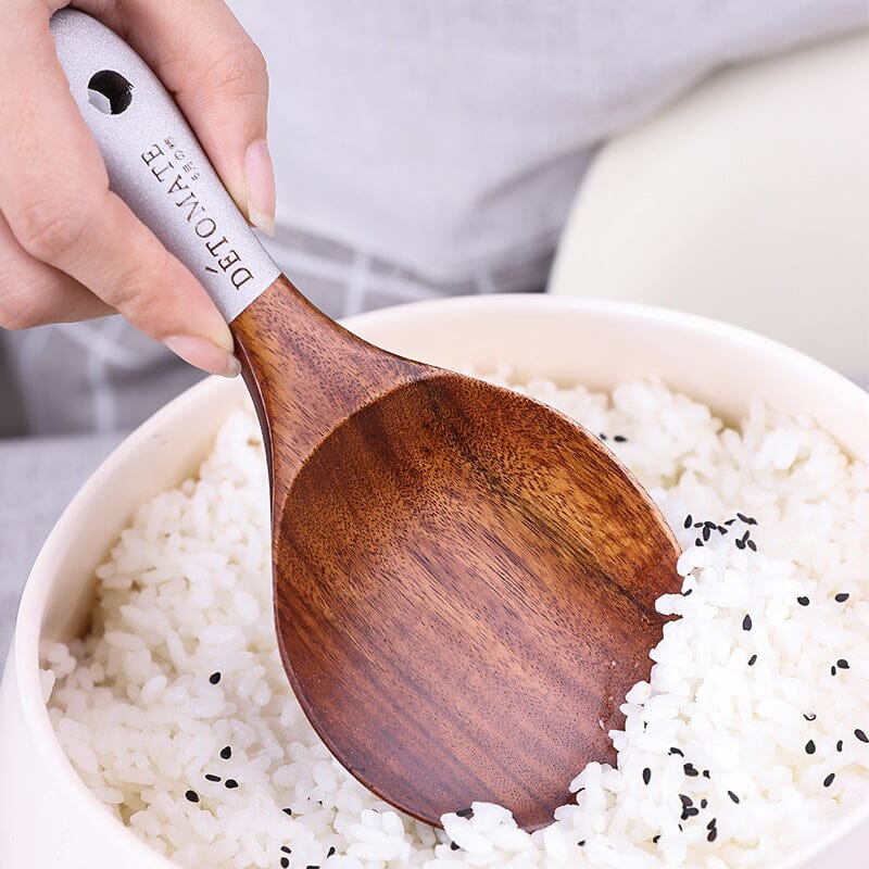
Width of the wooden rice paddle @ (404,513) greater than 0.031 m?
yes
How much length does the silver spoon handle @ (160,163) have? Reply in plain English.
Estimated 0.066 m.
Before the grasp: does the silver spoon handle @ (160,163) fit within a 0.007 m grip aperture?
no
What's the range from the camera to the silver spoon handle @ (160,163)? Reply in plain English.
Depth: 0.335 m.
